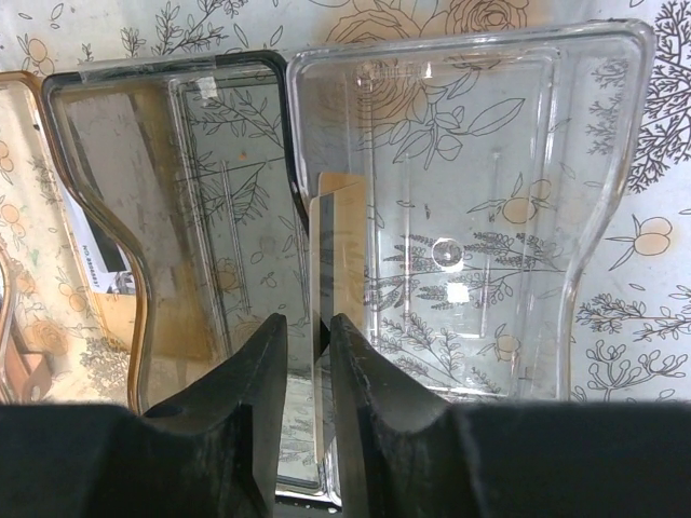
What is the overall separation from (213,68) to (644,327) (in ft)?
0.651

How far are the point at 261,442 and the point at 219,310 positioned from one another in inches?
6.09

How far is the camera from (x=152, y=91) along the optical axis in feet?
0.612

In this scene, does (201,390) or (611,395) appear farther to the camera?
(611,395)

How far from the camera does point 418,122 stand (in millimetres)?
179

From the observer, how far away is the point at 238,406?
0.073m

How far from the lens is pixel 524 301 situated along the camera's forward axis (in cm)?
19.8

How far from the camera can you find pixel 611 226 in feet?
0.587

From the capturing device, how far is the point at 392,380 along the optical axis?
0.090 m

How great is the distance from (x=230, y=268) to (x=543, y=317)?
0.141 meters

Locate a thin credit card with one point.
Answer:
(323, 248)

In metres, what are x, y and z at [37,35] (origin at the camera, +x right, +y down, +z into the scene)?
(-0.138, -0.101, 0.198)

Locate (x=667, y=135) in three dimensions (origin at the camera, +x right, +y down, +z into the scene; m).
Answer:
(0.107, -0.041, 0.163)

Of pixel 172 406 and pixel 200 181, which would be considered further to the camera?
pixel 200 181

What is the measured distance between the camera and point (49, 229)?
0.243 m

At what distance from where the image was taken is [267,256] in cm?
21.6

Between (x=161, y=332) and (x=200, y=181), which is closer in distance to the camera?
(x=200, y=181)
